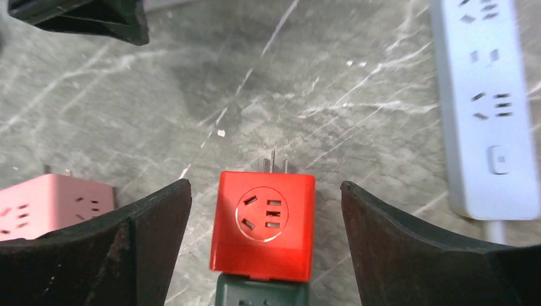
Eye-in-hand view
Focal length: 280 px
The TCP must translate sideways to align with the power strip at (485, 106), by 14.5 cm right.
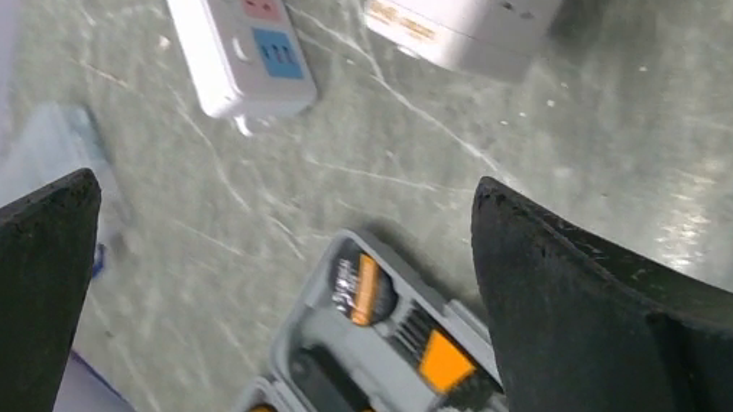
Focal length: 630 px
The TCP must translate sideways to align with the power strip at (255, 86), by 2.7 cm left.
